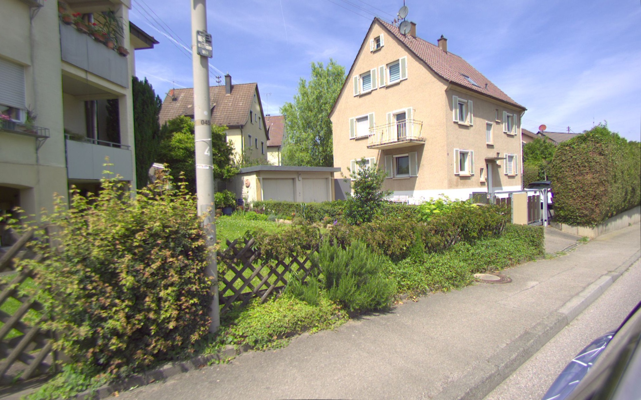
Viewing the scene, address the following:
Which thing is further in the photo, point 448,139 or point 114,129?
point 448,139

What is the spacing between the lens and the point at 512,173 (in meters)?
22.3

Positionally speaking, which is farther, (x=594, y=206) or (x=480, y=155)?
(x=480, y=155)

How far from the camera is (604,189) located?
1165 centimetres

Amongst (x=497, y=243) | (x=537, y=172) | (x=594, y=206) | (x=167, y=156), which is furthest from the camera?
(x=537, y=172)

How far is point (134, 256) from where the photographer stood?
7.17m

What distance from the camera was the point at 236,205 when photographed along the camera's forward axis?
17279mm

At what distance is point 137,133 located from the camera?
12.3m

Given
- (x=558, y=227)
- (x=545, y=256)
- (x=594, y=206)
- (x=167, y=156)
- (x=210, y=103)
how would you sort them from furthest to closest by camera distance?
(x=167, y=156) > (x=558, y=227) > (x=594, y=206) > (x=545, y=256) > (x=210, y=103)

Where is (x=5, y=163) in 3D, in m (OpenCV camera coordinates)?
(-6.89, -0.71, 7.36)

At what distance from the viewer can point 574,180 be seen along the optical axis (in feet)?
39.5

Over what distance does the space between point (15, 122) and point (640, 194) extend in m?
24.6

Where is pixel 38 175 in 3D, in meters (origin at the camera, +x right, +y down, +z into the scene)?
(-6.80, -0.49, 8.13)

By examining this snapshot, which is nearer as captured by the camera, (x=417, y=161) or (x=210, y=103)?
(x=210, y=103)

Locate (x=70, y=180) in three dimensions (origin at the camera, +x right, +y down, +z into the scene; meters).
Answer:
(-7.38, -0.44, 9.94)

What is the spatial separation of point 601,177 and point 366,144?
39.9ft

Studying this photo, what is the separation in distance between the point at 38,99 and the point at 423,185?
16.4 m

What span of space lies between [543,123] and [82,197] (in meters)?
55.1

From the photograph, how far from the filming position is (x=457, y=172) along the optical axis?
1770 centimetres

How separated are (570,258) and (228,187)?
1582 cm

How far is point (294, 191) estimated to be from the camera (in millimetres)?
19264

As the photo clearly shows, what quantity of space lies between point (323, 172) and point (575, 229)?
12780 millimetres

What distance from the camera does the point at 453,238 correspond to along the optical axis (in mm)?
6709
